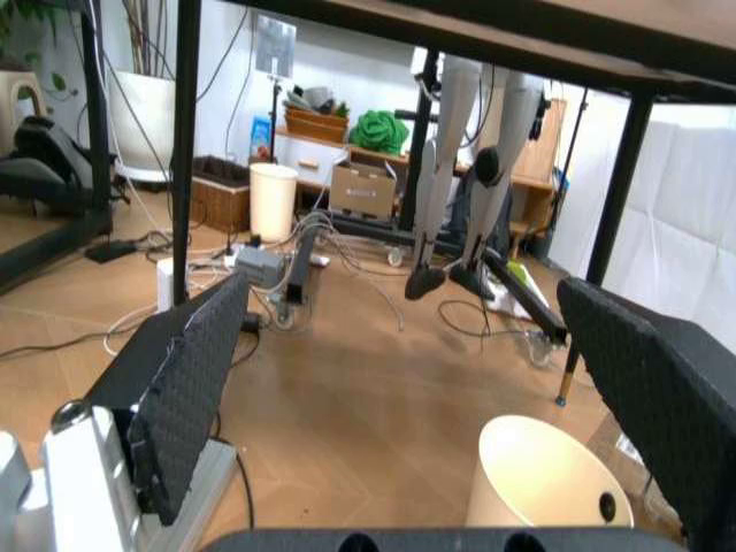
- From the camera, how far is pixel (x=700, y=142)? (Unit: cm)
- Depth: 146.9 centimeters.
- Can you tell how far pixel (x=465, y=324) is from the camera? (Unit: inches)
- Its depth is about 63.0 inches.
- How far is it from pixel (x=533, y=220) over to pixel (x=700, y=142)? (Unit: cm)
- The distance is about 109.0 centimeters.
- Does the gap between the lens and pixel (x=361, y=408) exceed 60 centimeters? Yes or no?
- Yes
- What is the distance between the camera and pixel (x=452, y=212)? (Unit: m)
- I'd say 2.272 meters.
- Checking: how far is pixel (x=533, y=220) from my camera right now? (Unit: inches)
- Around 99.9 inches.
